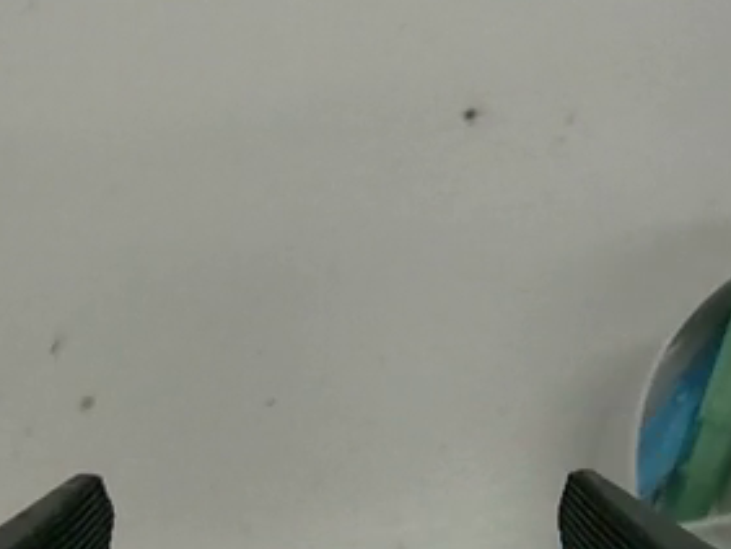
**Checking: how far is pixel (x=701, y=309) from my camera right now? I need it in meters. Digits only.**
0.296

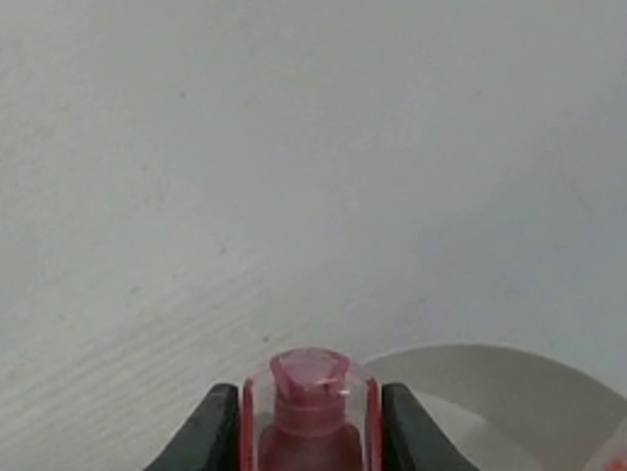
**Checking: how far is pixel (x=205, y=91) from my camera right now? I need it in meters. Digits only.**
0.323

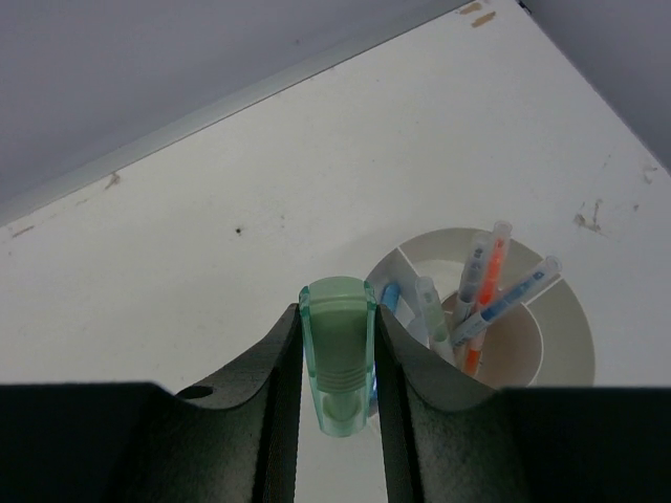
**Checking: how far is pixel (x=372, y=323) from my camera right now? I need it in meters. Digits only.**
0.142

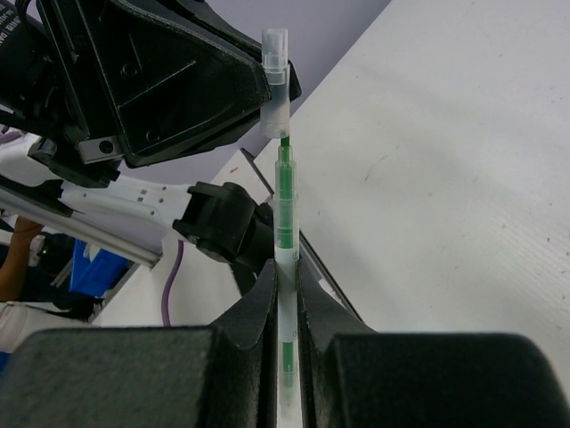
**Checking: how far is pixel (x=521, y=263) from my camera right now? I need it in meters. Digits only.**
0.296

